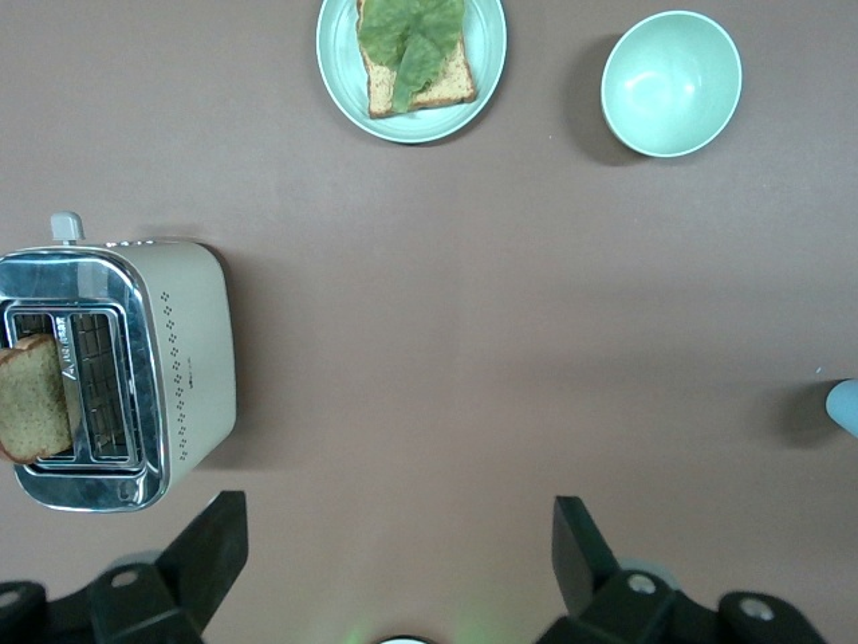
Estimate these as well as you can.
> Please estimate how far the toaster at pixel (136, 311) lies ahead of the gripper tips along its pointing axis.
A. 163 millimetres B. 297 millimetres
B
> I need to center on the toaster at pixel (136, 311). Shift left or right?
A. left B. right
A
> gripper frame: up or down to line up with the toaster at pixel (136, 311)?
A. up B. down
A
